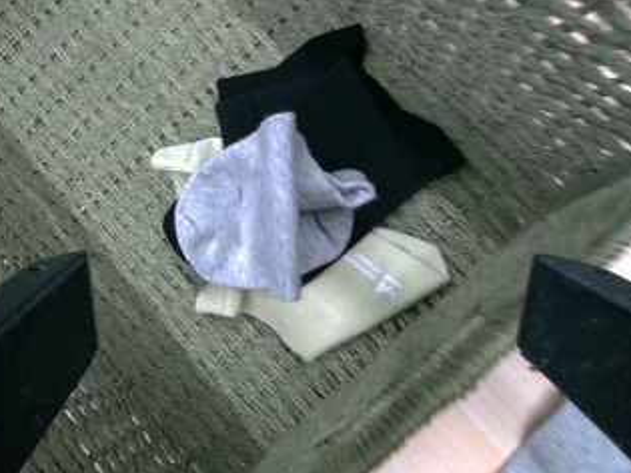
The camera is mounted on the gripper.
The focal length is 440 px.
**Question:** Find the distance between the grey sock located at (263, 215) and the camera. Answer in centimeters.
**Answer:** The camera is 18.8 cm from the grey sock located at (263, 215).

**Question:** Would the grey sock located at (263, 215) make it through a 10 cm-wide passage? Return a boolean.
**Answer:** True

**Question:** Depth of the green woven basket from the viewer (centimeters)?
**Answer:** The green woven basket sits about 29.1 cm away.

